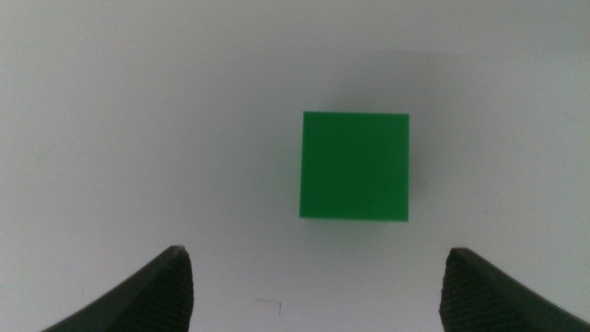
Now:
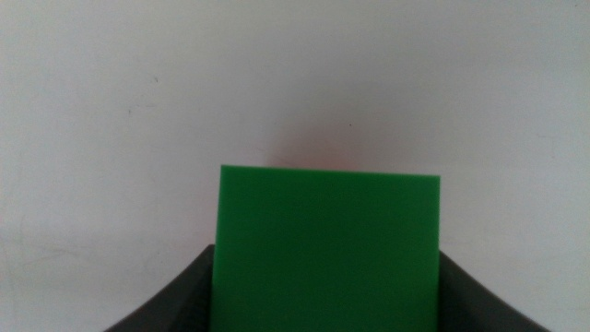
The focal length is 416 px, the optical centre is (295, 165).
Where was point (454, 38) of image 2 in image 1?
out of view
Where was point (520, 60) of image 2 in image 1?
out of view
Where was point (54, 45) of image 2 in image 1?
out of view
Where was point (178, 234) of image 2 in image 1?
out of view
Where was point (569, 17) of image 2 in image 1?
out of view
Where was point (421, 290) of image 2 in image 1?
on the gripper
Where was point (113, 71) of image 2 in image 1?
out of view
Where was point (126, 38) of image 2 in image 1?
out of view
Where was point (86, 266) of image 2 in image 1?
out of view
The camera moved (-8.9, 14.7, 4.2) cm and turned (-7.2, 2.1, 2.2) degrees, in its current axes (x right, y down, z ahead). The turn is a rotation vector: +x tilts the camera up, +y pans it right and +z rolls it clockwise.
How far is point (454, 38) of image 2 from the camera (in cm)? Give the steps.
Same point in image 1: out of view, so can't triangulate
Depth ≈ 20.0 cm
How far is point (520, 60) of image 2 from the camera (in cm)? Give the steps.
Same point in image 1: out of view, so can't triangulate
Depth ≈ 20.0 cm
